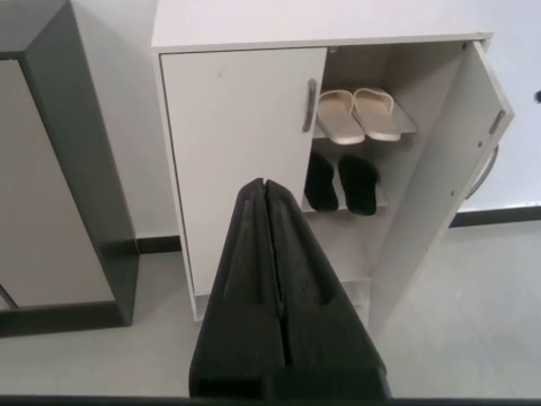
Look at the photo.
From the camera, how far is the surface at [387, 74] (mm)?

827

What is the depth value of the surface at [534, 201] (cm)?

130.3

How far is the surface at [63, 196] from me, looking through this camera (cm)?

61.5

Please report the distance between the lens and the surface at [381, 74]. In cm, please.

84.4

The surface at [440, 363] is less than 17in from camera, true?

no

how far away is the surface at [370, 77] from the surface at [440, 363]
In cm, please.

72.3

